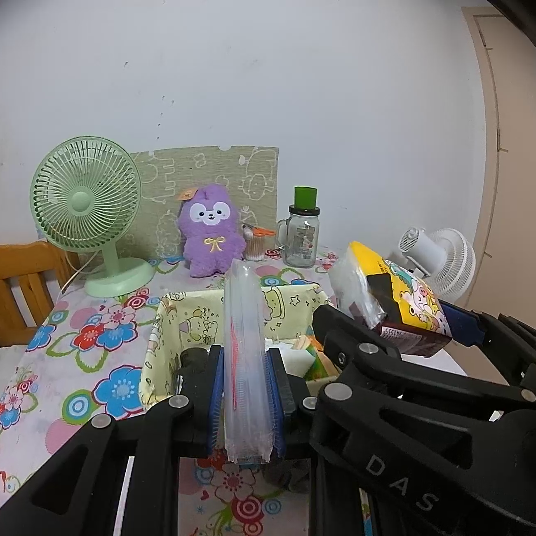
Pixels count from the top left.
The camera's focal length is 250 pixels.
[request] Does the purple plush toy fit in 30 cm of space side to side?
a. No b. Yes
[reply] b
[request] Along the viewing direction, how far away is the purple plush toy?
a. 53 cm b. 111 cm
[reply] a
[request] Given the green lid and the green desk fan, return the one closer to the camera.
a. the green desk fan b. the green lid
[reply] a
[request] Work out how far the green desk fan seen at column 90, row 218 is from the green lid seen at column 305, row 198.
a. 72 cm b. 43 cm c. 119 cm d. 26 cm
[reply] b
